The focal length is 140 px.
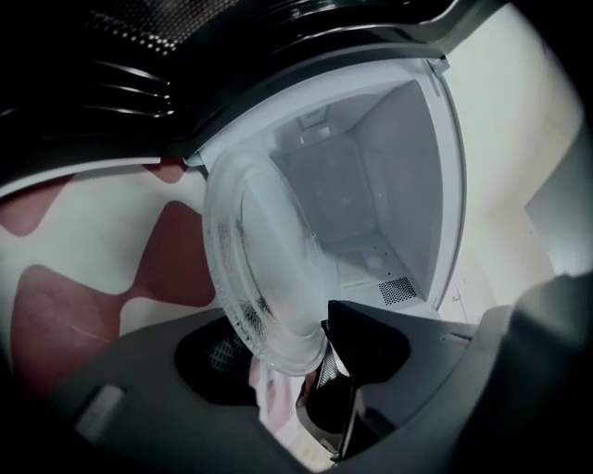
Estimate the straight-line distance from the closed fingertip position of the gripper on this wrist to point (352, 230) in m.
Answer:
0.34

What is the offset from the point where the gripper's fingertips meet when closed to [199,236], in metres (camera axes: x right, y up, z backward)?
(-0.095, 0.053, -0.002)

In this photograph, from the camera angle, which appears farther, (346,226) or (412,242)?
(346,226)

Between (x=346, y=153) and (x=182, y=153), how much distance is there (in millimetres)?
337

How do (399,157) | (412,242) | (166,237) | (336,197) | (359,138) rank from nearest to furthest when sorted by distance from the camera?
(166,237), (399,157), (412,242), (359,138), (336,197)

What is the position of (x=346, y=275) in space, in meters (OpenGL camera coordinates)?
(0.113, -0.086, -0.291)

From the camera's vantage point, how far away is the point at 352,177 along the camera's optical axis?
0.33 m

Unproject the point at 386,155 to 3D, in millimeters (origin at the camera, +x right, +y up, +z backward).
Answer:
(173, 153, -216)

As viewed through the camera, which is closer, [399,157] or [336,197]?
[399,157]

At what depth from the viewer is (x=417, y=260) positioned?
0.20m

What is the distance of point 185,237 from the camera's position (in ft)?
0.33

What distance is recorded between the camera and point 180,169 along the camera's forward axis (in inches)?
4.08

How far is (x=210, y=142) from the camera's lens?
0.10 m

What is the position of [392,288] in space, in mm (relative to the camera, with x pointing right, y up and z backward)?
(174, -94, -214)

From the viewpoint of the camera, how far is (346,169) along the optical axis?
0.33 meters

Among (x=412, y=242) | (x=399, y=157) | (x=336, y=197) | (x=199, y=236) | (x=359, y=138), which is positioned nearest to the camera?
(x=199, y=236)

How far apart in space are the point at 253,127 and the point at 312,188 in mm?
281

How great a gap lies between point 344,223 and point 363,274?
0.567 feet

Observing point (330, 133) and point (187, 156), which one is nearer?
point (187, 156)

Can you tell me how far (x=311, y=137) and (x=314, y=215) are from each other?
0.20 meters

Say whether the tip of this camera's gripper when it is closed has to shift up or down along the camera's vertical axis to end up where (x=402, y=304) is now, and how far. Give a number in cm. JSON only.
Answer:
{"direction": "down", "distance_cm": 5.8}

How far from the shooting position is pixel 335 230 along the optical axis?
1.353ft

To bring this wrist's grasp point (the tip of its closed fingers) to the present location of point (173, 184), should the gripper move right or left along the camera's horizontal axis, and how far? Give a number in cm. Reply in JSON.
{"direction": "left", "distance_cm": 11.6}

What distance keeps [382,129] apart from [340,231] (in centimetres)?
28.8

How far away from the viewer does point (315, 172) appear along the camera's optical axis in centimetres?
34.2

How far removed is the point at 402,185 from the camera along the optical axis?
0.697ft

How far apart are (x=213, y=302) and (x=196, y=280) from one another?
24 mm
